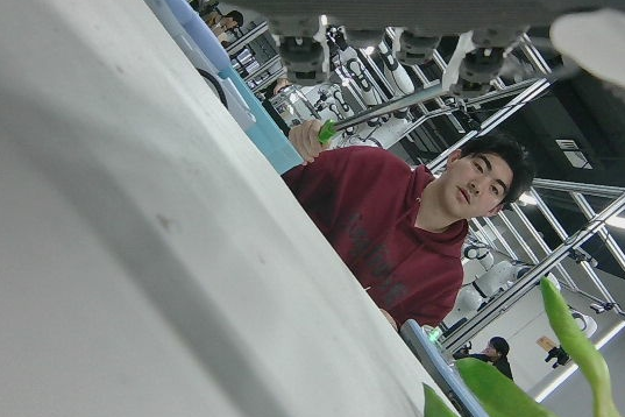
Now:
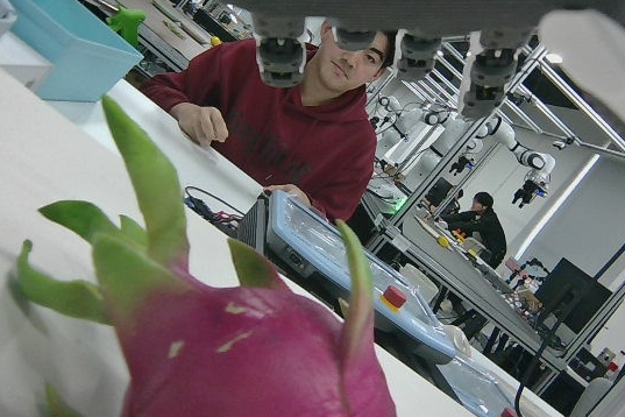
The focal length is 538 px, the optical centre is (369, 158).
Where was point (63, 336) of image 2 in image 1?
out of view
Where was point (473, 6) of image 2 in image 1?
on the gripper
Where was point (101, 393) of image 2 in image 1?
out of view
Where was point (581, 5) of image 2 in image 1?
on the gripper
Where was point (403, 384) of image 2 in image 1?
out of view
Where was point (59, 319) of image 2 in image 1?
out of view
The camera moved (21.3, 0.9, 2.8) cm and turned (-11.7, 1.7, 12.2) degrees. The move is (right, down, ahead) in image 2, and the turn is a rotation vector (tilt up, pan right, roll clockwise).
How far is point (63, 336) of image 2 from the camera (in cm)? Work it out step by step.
Same point in image 1: out of view, so can't triangulate
Depth ≈ 25.3 cm
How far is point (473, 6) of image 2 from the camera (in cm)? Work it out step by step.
Same point in image 1: it moves with the camera, so can't triangulate
Depth ≈ 10.0 cm
